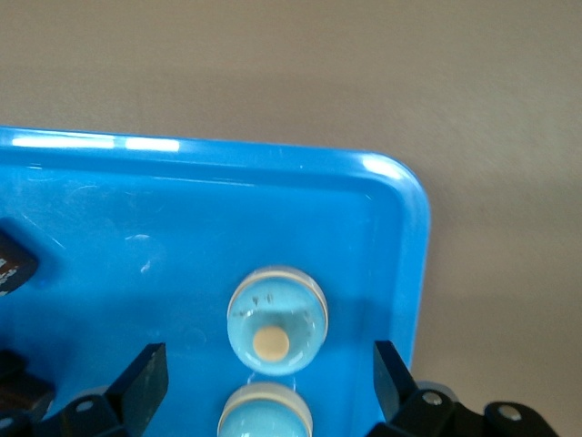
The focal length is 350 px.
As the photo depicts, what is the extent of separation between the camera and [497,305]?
0.220 meters

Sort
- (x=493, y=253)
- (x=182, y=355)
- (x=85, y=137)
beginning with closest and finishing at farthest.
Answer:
1. (x=85, y=137)
2. (x=493, y=253)
3. (x=182, y=355)

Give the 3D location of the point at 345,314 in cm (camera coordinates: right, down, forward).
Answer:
(3.3, 6.0, 22.5)

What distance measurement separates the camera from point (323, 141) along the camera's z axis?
0.216m

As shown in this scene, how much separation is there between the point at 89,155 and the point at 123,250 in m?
0.067

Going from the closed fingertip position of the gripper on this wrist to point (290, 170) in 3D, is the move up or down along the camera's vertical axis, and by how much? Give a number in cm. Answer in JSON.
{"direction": "up", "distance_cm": 8.6}

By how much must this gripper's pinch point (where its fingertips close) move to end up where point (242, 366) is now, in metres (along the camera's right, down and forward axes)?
(-0.024, 0.039, 0.073)

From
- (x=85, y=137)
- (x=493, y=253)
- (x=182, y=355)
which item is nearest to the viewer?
(x=85, y=137)

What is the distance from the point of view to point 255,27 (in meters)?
0.211

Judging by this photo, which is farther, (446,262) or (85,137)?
(446,262)

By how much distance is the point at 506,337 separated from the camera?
0.729ft

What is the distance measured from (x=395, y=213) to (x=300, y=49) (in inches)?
4.43

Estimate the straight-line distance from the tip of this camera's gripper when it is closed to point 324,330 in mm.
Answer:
49

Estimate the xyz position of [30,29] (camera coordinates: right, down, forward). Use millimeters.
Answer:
(-167, -121, 222)

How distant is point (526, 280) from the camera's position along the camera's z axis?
0.217m

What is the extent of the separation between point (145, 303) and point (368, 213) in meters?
0.159

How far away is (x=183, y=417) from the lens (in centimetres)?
24.6

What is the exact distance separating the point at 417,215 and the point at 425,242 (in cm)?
1.5

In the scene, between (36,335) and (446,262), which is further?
(36,335)

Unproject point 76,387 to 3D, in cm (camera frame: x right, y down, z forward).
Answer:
(-15.5, 12.0, 25.0)

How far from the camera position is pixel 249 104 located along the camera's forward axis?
21.7 centimetres

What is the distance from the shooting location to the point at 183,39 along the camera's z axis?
215 millimetres

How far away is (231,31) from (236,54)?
14mm

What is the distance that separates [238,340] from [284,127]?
0.128m

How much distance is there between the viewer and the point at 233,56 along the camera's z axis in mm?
214

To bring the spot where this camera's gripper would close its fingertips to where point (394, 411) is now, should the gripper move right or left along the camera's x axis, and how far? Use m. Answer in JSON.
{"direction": "right", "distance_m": 0.044}

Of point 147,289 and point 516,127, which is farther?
point 147,289
